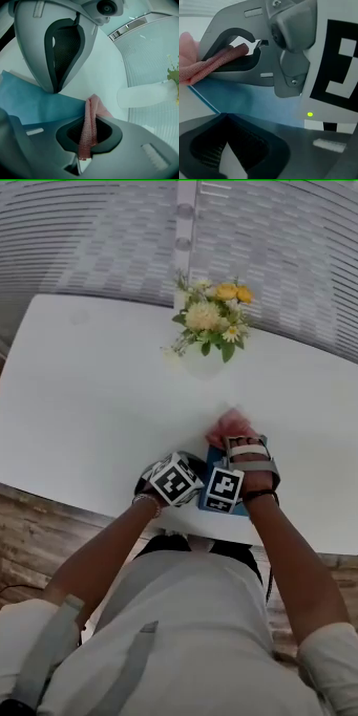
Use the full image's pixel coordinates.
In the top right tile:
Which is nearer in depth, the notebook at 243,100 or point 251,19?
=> Point 251,19.
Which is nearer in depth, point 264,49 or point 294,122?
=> Point 264,49.
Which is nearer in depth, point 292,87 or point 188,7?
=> Point 292,87.
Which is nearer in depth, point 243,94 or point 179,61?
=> Point 179,61.
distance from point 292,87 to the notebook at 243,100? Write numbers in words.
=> Seven centimetres.
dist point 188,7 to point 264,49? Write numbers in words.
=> Forty-six centimetres.
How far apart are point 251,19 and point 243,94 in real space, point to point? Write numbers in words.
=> Eleven centimetres.
